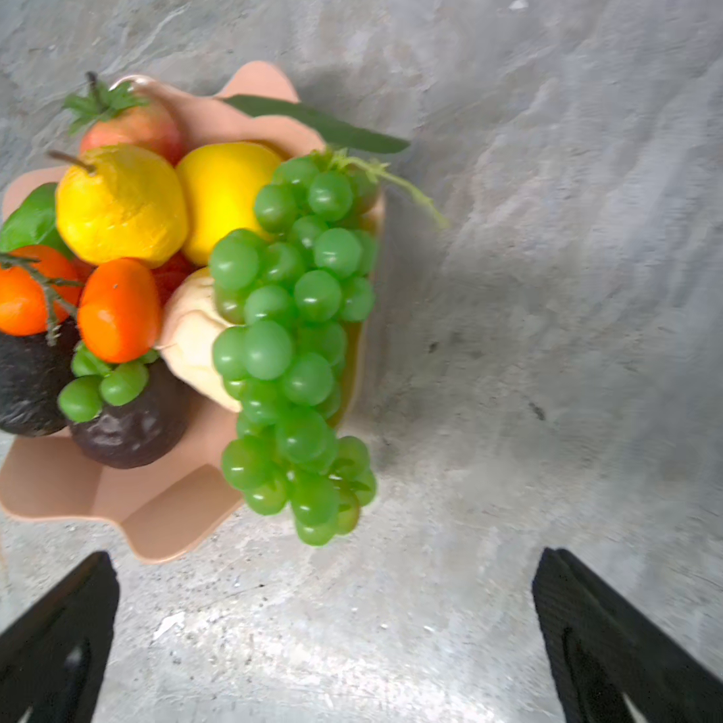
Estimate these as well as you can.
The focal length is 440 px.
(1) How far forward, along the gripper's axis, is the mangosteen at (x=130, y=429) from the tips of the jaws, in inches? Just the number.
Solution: 4.3
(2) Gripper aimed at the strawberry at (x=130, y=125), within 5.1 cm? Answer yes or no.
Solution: no
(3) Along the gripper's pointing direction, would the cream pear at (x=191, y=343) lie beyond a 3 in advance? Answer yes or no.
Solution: yes
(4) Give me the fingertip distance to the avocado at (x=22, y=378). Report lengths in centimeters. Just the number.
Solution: 19.7
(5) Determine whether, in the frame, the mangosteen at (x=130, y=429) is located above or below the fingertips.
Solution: above
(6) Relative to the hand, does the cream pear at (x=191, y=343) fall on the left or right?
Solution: left
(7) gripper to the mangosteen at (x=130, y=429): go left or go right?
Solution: left
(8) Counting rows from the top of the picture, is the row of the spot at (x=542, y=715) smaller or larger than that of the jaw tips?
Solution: larger
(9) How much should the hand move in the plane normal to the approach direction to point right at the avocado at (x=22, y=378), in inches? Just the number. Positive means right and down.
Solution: (-5.8, 1.4)
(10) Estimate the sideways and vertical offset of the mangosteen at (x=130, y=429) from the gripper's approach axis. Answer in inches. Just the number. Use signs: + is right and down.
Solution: (-3.6, 2.0)
